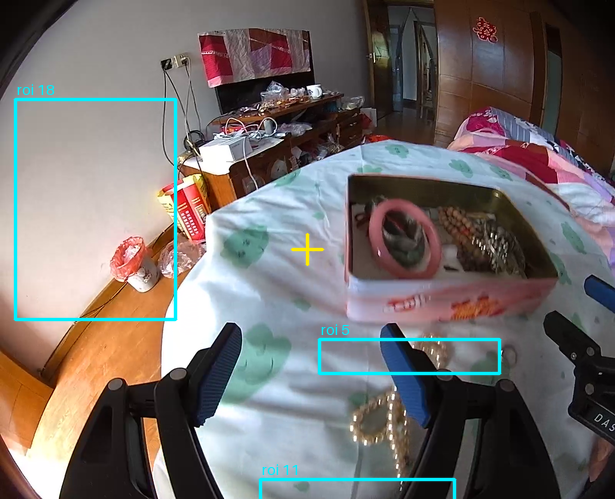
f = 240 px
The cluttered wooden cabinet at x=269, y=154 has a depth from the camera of 1075 millimeters.
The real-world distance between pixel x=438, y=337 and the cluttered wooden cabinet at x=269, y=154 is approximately 1144 millimeters.
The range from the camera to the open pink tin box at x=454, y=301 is 141 millimeters.
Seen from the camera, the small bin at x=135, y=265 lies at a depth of 871 millimeters.
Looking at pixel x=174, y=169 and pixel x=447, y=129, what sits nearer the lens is pixel x=174, y=169.
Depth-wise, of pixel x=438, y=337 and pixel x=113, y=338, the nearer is pixel x=438, y=337.
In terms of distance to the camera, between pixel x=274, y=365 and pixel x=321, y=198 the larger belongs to pixel x=321, y=198.
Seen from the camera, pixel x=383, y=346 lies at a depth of 108 millimeters.
